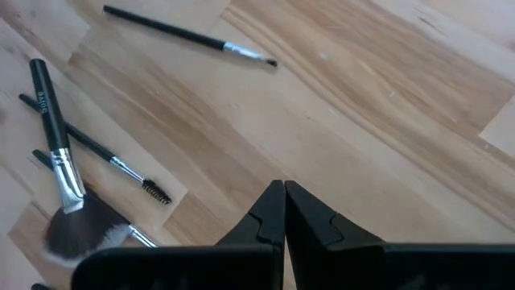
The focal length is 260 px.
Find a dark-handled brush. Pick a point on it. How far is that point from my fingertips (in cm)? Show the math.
Where the fingertips would meet: pixel (286, 189), depth ≈ 10.9 cm
Dark-handled brush: pixel (70, 184), depth ≈ 18.0 cm
Forward = object depth − fingertip depth = 18.0 − 10.9 = 7.1 cm
Right of the fingertips ≈ -14.3 cm
Down from the fingertips ≈ 0.9 cm
Total distance = √(forward² + right² + down²) = √(7.1² + (-14.3)² + 0.9²) = 16.0 cm
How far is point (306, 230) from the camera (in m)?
0.072
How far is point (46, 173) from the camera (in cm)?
20.3
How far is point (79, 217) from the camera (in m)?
0.178
